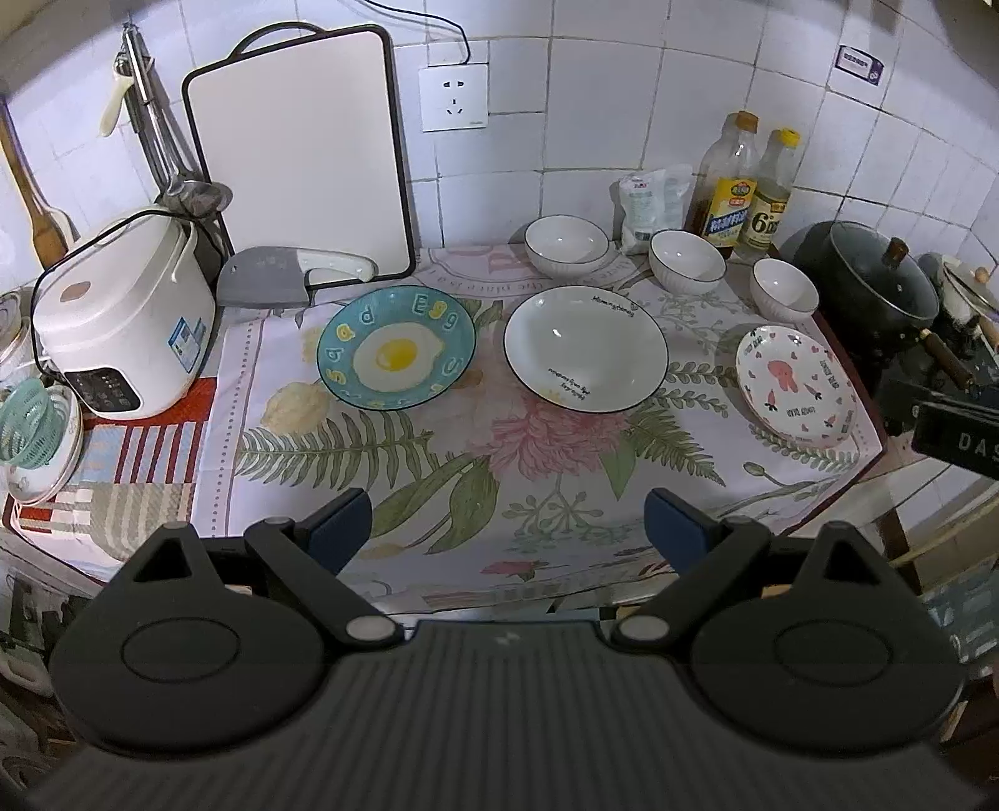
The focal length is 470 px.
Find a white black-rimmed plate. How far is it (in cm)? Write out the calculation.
Location: (585, 348)
Opposite edges: (506, 328), (666, 371)
Size in the image = sqrt((666 - 506)**2 + (371 - 328)**2) = 166 px
Physical size ~ 21.3 cm
Depth = focal length * physical size / size in the image = 470 * 21.3 / 166 = 60.3 cm
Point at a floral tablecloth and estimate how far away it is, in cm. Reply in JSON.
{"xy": [437, 475], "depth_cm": 50.3}
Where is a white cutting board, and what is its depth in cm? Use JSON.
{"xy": [300, 156], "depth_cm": 51.5}
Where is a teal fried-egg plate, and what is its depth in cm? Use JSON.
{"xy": [395, 347], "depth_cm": 59.9}
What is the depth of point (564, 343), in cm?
60.3
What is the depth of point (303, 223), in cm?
58.6
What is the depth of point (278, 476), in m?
0.50
